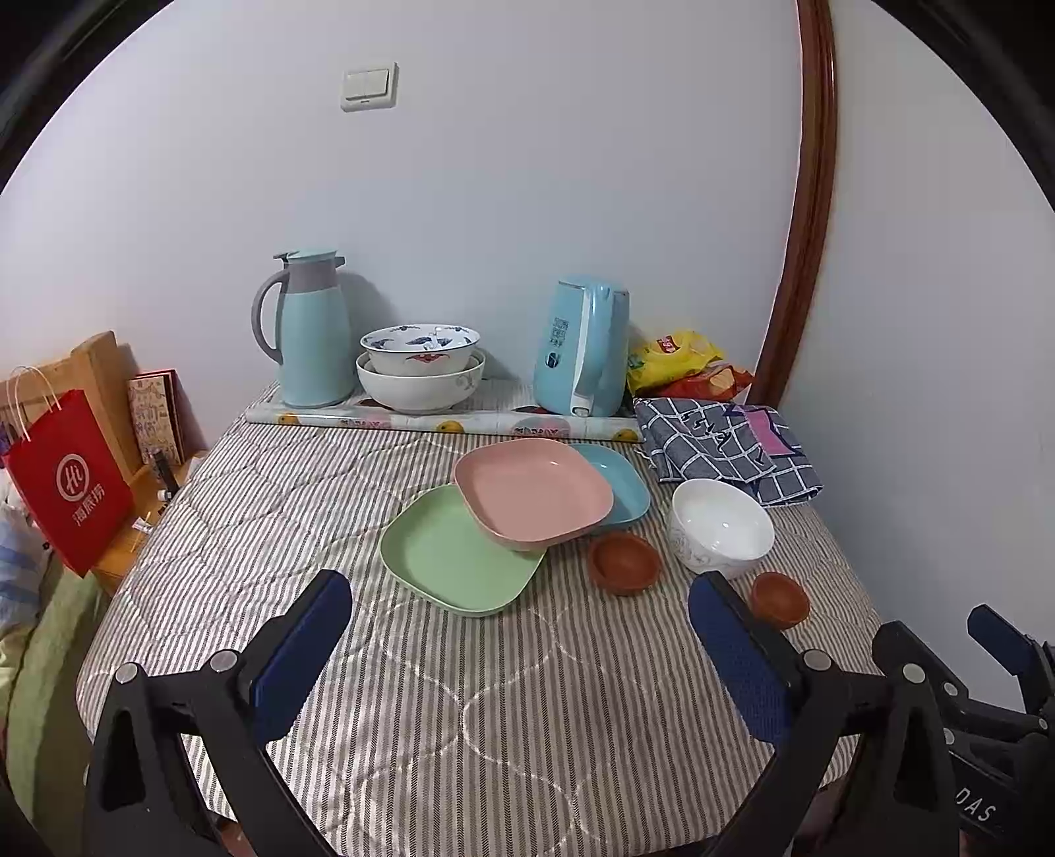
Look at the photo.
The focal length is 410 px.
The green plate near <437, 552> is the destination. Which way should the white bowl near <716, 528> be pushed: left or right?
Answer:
left
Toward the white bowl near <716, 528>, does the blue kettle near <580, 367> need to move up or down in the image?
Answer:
down
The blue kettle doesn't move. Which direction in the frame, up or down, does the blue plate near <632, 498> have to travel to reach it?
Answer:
up
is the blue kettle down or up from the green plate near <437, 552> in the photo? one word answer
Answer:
up
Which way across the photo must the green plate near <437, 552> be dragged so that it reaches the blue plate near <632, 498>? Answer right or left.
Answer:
right
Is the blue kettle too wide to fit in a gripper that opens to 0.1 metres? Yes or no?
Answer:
yes
